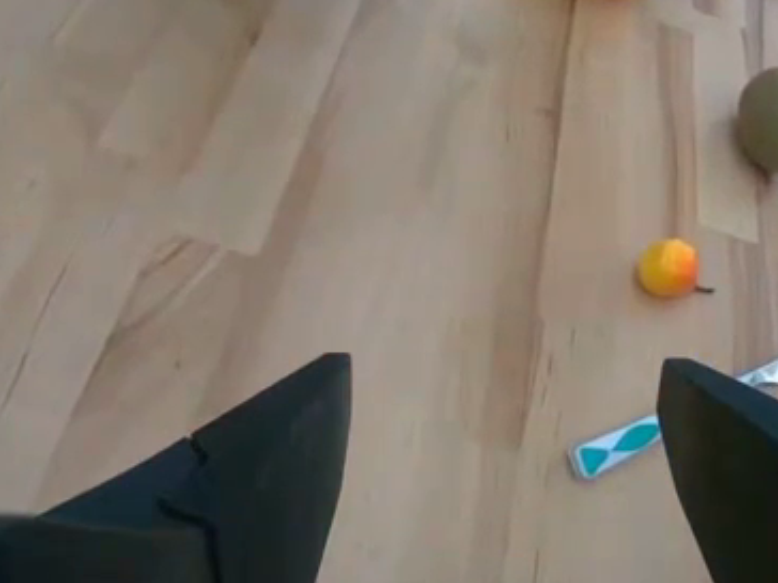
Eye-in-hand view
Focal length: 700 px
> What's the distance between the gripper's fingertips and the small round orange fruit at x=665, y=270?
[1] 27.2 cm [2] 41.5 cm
1
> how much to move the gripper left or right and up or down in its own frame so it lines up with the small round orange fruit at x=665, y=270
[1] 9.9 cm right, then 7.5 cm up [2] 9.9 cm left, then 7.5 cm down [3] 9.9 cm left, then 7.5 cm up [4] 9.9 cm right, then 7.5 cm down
4
